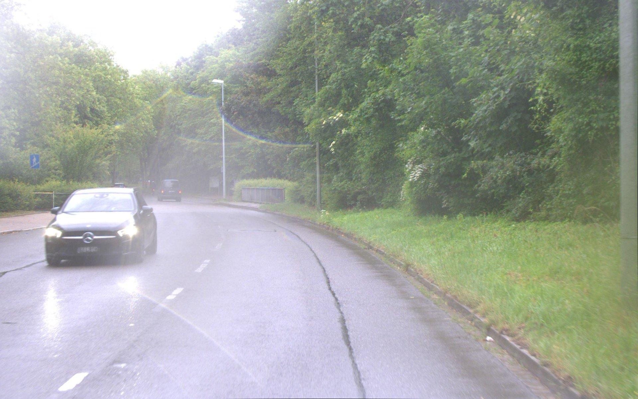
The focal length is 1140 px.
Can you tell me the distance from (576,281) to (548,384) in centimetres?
494

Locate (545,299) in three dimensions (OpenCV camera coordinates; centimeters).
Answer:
(231, 104, 1153)

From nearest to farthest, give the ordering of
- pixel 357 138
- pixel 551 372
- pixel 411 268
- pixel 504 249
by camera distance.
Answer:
pixel 551 372, pixel 504 249, pixel 411 268, pixel 357 138

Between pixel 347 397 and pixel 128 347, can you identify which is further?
pixel 128 347

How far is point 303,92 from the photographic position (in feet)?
176

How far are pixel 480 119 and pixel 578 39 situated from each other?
17.3 ft

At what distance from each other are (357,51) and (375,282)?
28202 millimetres

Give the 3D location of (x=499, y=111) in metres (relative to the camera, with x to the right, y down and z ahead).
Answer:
(4.15, -1.89, 25.81)

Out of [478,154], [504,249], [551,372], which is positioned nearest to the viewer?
[551,372]

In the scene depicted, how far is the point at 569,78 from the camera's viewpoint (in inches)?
816

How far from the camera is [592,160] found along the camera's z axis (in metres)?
23.9

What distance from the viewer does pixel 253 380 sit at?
8575 mm

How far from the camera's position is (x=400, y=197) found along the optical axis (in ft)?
129

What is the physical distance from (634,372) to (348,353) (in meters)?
3.05

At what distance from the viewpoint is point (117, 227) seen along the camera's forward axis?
21.5 metres

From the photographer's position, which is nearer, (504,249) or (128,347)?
(128,347)

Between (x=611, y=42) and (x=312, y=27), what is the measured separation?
27.4 meters

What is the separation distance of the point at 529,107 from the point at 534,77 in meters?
0.70

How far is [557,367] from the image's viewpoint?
8638mm

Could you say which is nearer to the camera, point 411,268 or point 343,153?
point 411,268

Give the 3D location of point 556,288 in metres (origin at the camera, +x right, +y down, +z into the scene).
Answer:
(2.46, 0.94, 11.67)

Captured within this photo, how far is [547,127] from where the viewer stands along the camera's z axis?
86.6 ft

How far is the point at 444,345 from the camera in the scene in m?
10.5
